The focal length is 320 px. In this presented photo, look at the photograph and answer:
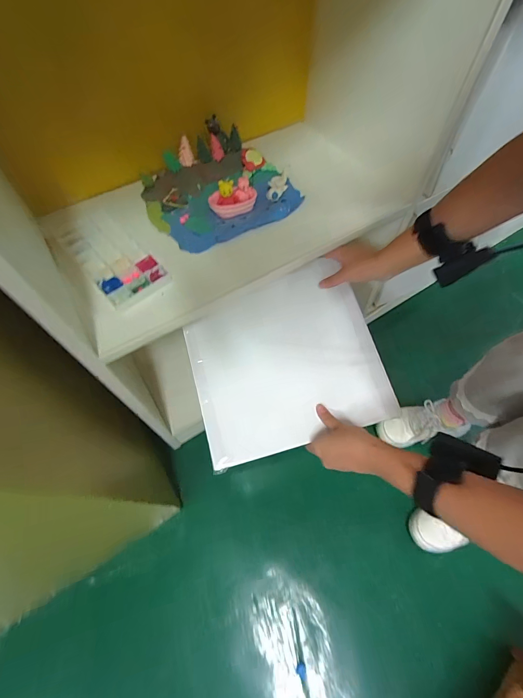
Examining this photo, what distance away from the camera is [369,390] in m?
0.521

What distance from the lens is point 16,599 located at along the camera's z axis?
637 millimetres

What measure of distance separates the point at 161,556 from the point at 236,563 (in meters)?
0.175

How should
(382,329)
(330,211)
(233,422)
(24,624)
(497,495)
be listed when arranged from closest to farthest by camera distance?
1. (497,495)
2. (233,422)
3. (330,211)
4. (24,624)
5. (382,329)

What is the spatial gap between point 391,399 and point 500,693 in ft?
2.219

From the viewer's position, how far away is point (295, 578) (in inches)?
29.72

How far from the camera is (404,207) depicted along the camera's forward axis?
56.6 centimetres

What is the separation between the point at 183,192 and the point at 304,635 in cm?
93.2

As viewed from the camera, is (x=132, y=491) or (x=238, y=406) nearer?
(x=238, y=406)

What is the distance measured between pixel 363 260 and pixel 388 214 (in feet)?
0.415

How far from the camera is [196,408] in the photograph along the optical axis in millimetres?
768

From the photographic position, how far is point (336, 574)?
0.779 metres

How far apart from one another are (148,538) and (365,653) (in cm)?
53.5

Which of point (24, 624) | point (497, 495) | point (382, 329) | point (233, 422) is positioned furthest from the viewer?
point (382, 329)

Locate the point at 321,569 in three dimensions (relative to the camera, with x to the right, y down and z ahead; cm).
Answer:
(14.5, 53.3, 78.2)

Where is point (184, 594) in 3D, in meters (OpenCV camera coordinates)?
(-0.174, 0.555, 0.730)

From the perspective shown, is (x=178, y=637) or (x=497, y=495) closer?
(x=497, y=495)

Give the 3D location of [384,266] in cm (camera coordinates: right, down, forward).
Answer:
(18.3, -12.3, 48.1)

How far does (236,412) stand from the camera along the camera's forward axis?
19.80 inches

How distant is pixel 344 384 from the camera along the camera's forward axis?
529 mm

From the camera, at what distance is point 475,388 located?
1.820 feet

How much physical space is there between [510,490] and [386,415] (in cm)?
20.2

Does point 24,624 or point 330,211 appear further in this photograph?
point 24,624
